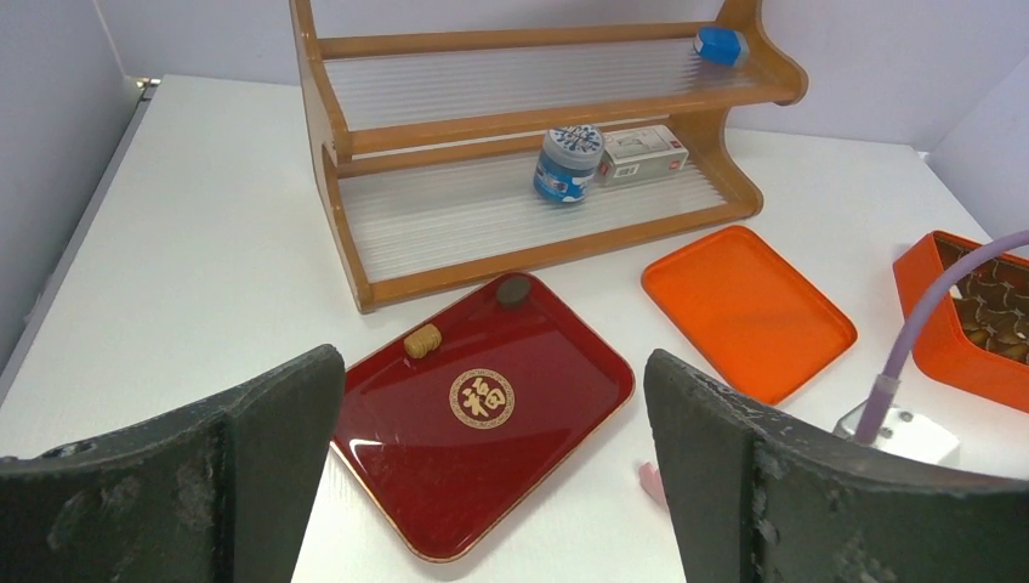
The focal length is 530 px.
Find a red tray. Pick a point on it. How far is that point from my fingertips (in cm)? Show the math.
Where the fingertips would meet: at (491, 356), depth ≈ 14.9 cm
Red tray: at (448, 464), depth ≈ 40.9 cm
Forward = object depth - fingertip depth = 40.9 - 14.9 = 26.0 cm
Right of the fingertips ≈ -4.5 cm
Down from the fingertips ≈ 11.5 cm
Total distance = sqrt(forward^2 + right^2 + down^2) = sqrt(26.0^2 + (-4.5)^2 + 11.5^2) = 28.8 cm
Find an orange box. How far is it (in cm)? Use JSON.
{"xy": [970, 345], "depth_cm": 51.4}
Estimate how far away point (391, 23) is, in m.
0.603
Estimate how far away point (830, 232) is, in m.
0.675
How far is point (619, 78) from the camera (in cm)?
51.5
